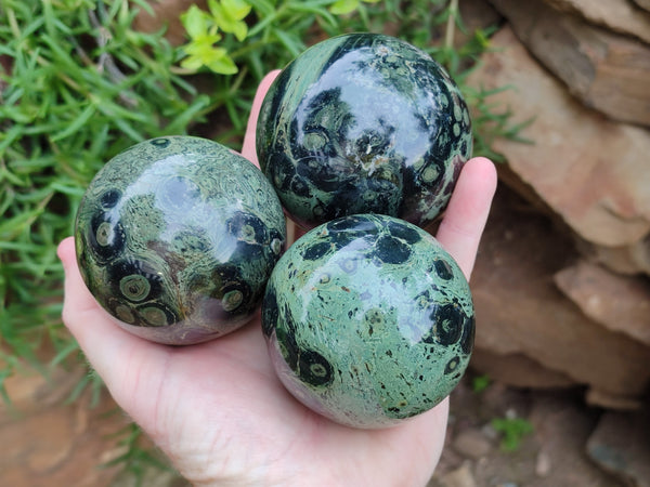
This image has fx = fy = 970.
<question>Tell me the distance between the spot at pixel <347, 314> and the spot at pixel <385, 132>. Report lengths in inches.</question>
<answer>My estimate is 2.3in.</answer>
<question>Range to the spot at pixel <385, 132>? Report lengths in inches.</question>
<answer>11.4in.</answer>
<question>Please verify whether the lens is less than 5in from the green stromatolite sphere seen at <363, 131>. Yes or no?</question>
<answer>no</answer>
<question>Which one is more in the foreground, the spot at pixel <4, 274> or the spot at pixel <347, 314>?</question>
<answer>The spot at pixel <347, 314>, by the look of it.</answer>
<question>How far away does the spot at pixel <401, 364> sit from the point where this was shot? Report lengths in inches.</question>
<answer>Roughly 10.5in from the viewpoint.</answer>
